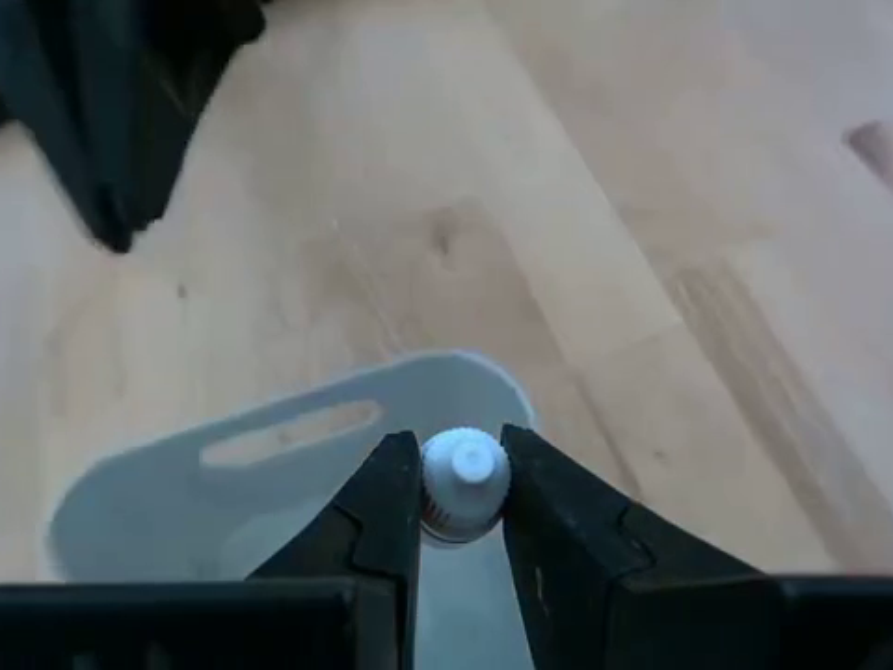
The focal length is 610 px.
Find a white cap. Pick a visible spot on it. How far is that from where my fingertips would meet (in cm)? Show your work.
Where the fingertips would meet: pixel (453, 446), depth ≈ 11.0 cm
White cap: pixel (464, 458), depth ≈ 8.8 cm
Forward = object depth - fingertip depth = 8.8 - 11.0 = -2.2 cm
Right of the fingertips ≈ 0.0 cm
Down from the fingertips ≈ -0.2 cm
Distance = √(forward² + right² + down²) = √((-2.2)² + 0.0² + (-0.2)²) = 2.2 cm
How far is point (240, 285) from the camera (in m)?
0.280
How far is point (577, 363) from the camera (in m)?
0.225
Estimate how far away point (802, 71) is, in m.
0.250
